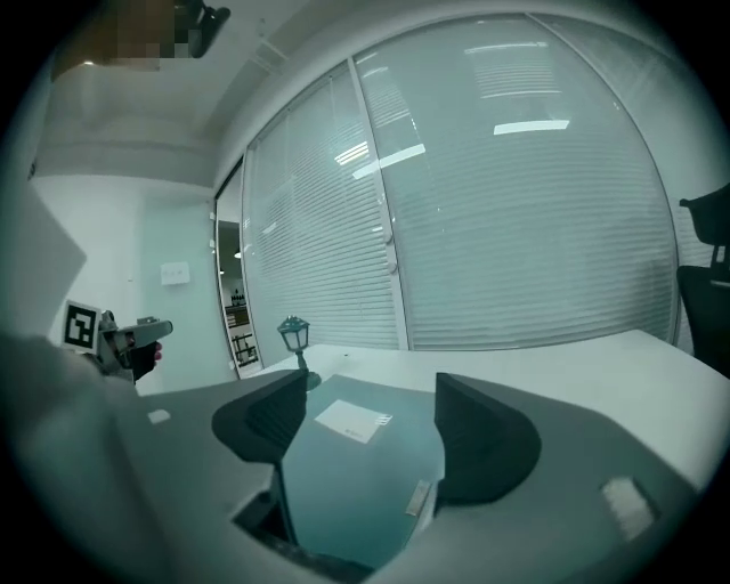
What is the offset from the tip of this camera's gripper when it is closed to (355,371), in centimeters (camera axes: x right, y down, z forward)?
(-2.5, 17.5, 34.1)

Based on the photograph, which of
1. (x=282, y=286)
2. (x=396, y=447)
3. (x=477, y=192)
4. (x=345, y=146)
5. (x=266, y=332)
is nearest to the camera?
(x=396, y=447)

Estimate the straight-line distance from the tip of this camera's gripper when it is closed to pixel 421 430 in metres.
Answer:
0.15

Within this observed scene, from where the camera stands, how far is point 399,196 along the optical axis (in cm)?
51.1

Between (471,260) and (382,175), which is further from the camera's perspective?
(382,175)

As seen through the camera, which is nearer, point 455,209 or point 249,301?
point 455,209

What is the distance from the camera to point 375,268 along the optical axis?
1.925 ft

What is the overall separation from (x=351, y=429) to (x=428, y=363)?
30.9 centimetres

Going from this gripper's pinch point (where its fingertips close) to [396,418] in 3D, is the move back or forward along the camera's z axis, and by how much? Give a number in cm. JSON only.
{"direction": "forward", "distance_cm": 8.7}

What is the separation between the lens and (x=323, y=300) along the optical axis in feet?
2.37

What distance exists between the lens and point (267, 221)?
891mm

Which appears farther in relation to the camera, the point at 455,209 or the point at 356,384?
the point at 455,209

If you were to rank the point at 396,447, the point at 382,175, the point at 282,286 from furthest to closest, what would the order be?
1. the point at 282,286
2. the point at 382,175
3. the point at 396,447

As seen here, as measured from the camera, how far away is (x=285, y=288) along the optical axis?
842 mm

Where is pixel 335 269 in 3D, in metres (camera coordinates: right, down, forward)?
(-0.122, -0.075, 0.671)

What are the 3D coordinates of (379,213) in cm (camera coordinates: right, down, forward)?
(4.2, -25.4, 55.6)

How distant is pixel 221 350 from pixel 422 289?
2.05 m

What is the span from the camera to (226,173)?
119.0 centimetres

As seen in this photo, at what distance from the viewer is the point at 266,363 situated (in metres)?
1.05

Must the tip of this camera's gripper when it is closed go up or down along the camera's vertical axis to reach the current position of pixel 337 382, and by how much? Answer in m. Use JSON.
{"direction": "down", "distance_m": 0.125}

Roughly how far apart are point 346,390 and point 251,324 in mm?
1111

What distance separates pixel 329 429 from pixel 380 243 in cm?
51.8

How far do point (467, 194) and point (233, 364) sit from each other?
2.34 m

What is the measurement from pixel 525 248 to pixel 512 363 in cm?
29.8

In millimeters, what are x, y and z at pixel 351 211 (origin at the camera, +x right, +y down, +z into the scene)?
(-55, -287, 609)

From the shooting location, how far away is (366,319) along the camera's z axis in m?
0.63

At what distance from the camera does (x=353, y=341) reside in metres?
0.67
